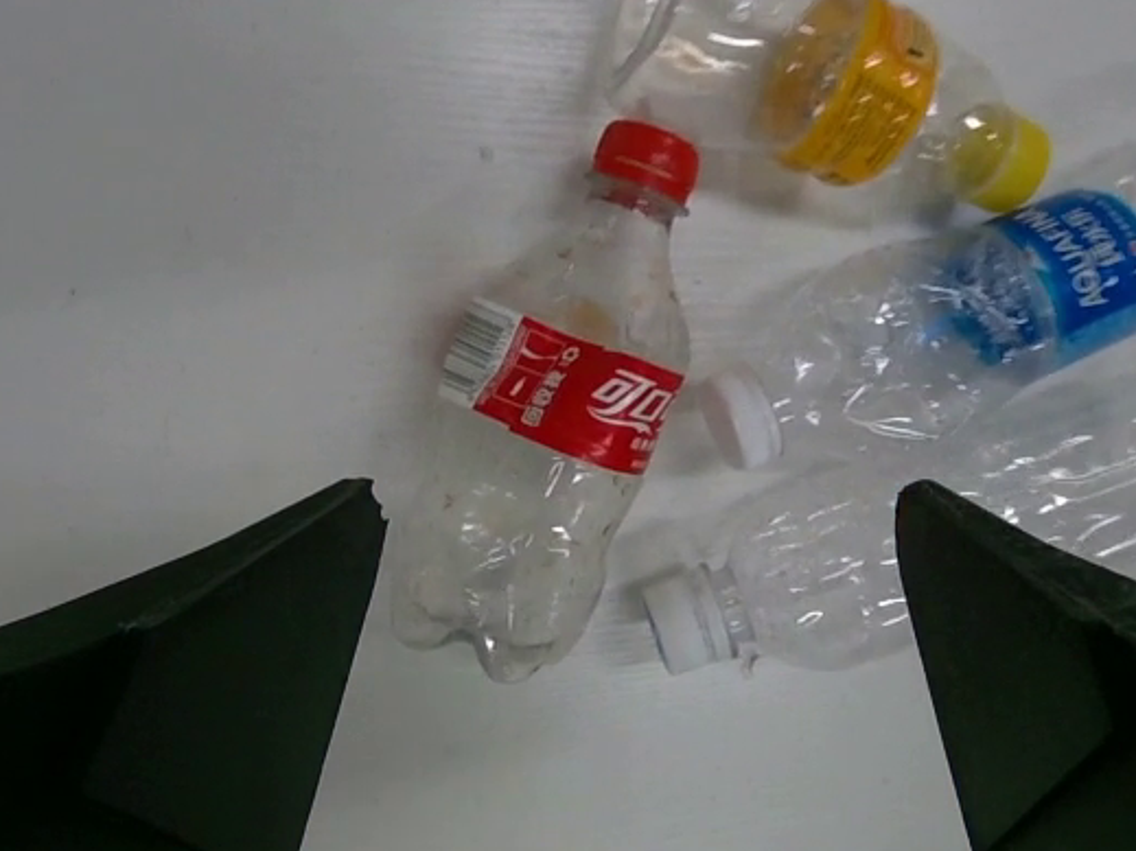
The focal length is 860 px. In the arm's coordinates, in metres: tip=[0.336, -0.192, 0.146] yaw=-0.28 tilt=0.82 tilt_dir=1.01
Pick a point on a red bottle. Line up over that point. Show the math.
Red bottle: at (559, 458)
Going straight down, the gripper lands at: (561, 433)
Gap right in the picture ≈ 0.000 m
Gap up in the picture ≈ -0.006 m
Picture right, in the arm's axes = (cos(yaw), sin(yaw)) = (cos(-0.28), sin(-0.28)) = (0.961, -0.276)
Picture up, in the arm's axes = (-sin(yaw), cos(yaw)) = (0.276, 0.961)
Move = gap right × picture right + gap up × picture up = 0.000 × (0.961, -0.276) + (-0.006) × (0.276, 0.961) = (-0.002, -0.006) m
New position = tip + move = (0.336, -0.192) + (-0.002, -0.006) = (0.334, -0.198) m
Length of the move = √((-0.002)² + (-0.006)²) = 0.006 m
Lined up to begin with (within 0.02 m)? 0.006 < 0.02, so yes
